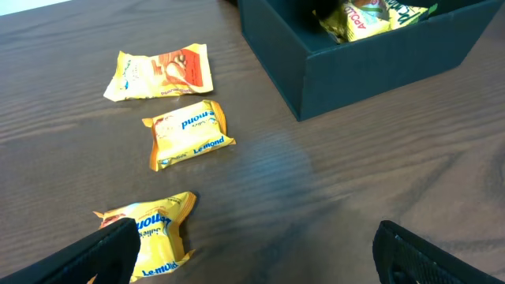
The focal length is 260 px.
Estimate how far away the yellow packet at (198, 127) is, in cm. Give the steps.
Physical size ~ 7.2 cm
Edges: (153, 144), (225, 118)
Apparent size = sqrt((225 - 153)**2 + (144 - 118)**2) = 77 px
Depth = focal length * physical size / apparent size = 260 * 7.2 / 77 = 24.3 cm
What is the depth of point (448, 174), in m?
0.22
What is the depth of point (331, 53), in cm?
20.1
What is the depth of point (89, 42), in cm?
38.8
